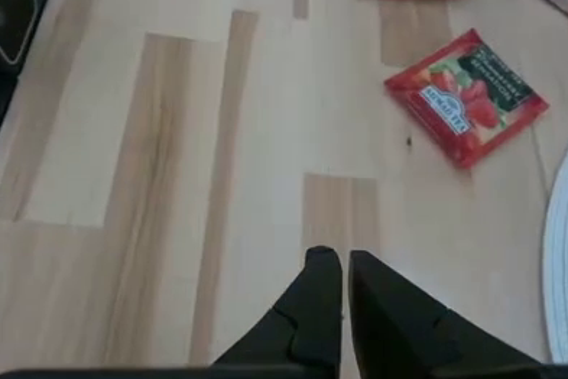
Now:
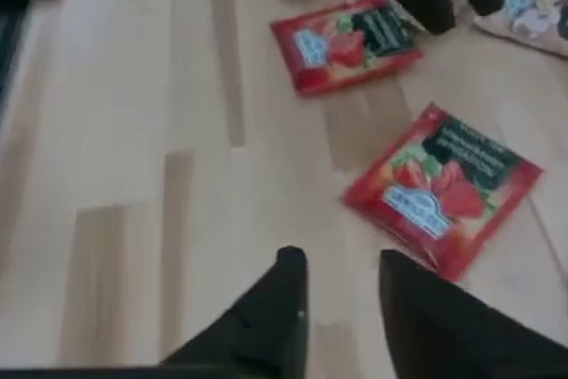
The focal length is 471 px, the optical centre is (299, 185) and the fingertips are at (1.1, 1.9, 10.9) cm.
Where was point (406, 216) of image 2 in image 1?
[436, 111]
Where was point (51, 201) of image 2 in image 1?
[120, 19]
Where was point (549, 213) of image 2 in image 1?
[545, 141]
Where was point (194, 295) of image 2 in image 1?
[247, 139]
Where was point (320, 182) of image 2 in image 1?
[368, 69]
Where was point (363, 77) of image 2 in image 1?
out of view
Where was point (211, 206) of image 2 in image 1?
[271, 63]
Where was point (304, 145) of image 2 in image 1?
[359, 35]
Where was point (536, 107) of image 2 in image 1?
[553, 58]
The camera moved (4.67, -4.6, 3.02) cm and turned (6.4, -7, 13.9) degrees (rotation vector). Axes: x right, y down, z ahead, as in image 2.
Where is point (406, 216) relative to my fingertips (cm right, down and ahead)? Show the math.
Same point in image 1: (436, 111)
Lens distortion: small
Corrected for the turn = (436, 111) rotated by (-6.4, 7, -13.9) degrees = (481, 123)
Shift in y = 123 - 216 = -93 px
Pixels from centre = 123 - 185 = -62 px
Depth = (focal length × move down - pixels from centre × move ahead) / shift = (471 × (-4.6) - (-62) × 3.02) / (-93) = (-2166.6 - (-187.24)) / (-93) = -1979.36 / (-93) = 21.3 cm
Right of the camera = (x - centre x) × depth / focal length = (406 - 299) × 21.3 / 471 = 4.8 cm
Down from the camera = (y - centre y) × depth / focal length = (216 - 185) × 21.3 / 471 = 1.4 cm
Offset = (right, down, depth) - fingertips = (4.8, 1.4, 21.3) - (1.1, 1.9, 10.9) = (3.7, -0.5, 10.4) cm
Between the fingers? no
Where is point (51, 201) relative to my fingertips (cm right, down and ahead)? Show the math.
Same point in image 1: (120, 19)
Lens distortion: small
Corrected for the turn = (120, 19) rotated by (-6.4, 7, -13.9) degrees = (161, 119)
Shift in x = 161 - 51 = 110 px
Pixels from centre = 161 - 299 = -138 px
Depth = (focal length × move right - pixels from centre × move ahead) / shift = (471 × 4.67 - (-138) × 3.02) / 110 = (2199.57 - (-416.76)) / 110 = 2616.33 / 110 = 23.8 cm
Right of the camera = (x - centre x) × depth / focal length = (51 - 299) × 23.8 / 471 = -12.5 cm
Down from the camera = (y - centre y) × depth / focal length = (201 - 185) × 23.8 / 471 = 0.8 cm
Offset = (right, down, depth) - fingertips = (-12.5, 0.8, 23.8) - (1.1, 1.9, 10.9) = (-13.6, -1.1, 12.9) cm
Between the fingers? no
